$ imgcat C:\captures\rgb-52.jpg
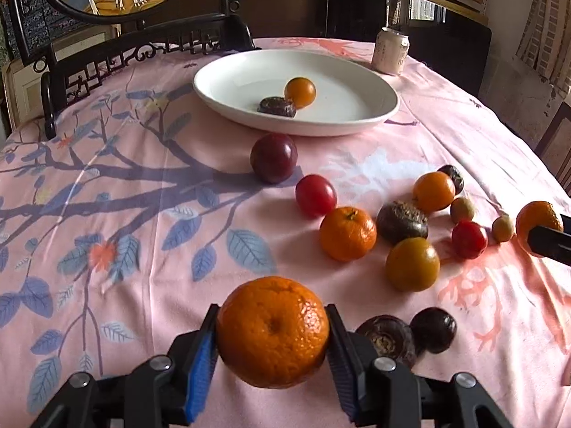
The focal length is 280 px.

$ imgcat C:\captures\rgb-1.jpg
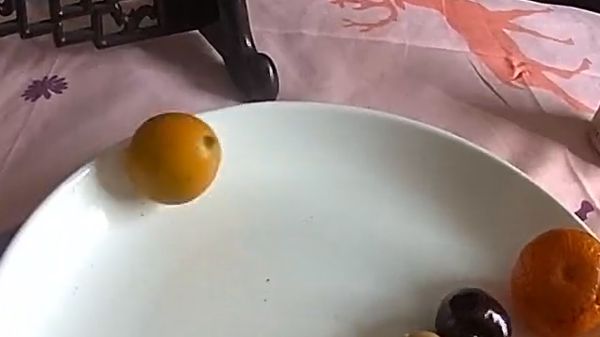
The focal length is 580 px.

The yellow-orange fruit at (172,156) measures 4 centimeters across.
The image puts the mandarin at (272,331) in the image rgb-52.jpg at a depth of 9 centimeters.
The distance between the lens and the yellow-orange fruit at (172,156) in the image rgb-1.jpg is 22 centimeters.
